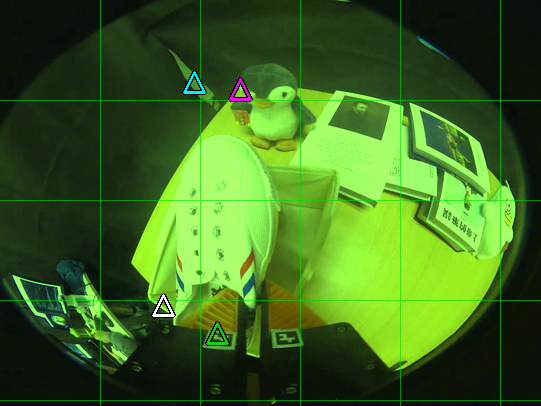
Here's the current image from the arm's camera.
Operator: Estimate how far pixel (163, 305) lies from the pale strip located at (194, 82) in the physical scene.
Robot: My estimate is 42.9 inches.
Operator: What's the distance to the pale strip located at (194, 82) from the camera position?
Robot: Close to 28.4 inches.
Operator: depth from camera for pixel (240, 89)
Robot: Approximately 10.6 inches.
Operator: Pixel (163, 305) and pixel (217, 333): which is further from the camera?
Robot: Farther: pixel (163, 305)
